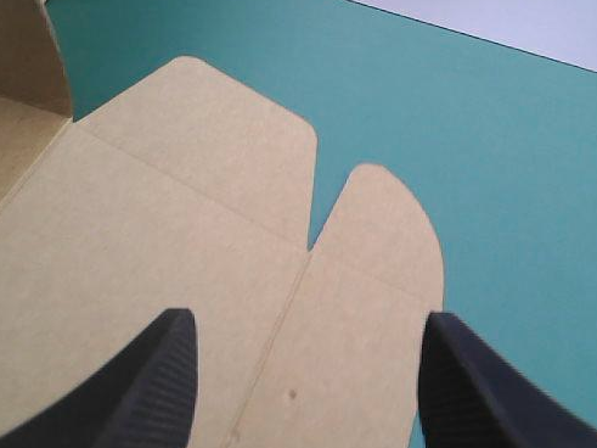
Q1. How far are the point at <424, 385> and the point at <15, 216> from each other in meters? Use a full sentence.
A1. Measured point to point, the point at <424, 385> and the point at <15, 216> are 0.345 metres apart.

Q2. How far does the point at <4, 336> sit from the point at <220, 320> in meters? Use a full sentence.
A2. The 3D distance between the point at <220, 320> and the point at <4, 336> comes to 0.125 metres.

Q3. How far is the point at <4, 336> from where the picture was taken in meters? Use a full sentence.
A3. The camera sees the point at <4, 336> at a depth of 0.354 metres.

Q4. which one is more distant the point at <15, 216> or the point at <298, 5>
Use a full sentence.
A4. Of the point at <15, 216> and the point at <298, 5>, the more distant from the viewpoint is the point at <298, 5>.

